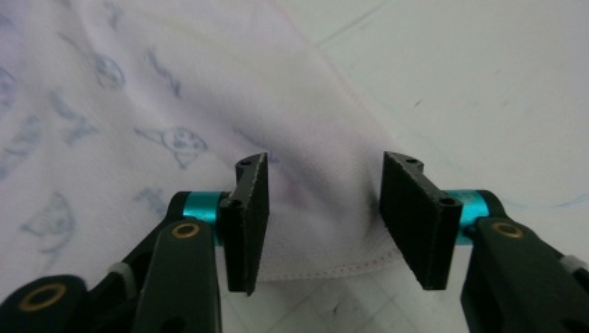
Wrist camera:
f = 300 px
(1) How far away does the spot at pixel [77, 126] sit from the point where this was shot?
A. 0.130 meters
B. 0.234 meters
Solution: A
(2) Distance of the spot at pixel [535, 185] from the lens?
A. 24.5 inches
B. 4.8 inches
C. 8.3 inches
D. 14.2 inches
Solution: B
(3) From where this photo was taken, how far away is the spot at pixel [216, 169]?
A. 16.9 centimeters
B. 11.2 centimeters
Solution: B
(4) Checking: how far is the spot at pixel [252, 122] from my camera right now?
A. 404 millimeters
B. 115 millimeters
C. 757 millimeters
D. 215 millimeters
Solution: B
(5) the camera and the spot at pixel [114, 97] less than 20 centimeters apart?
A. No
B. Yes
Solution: B
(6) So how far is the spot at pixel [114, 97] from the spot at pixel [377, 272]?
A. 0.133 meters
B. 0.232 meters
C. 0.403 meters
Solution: A
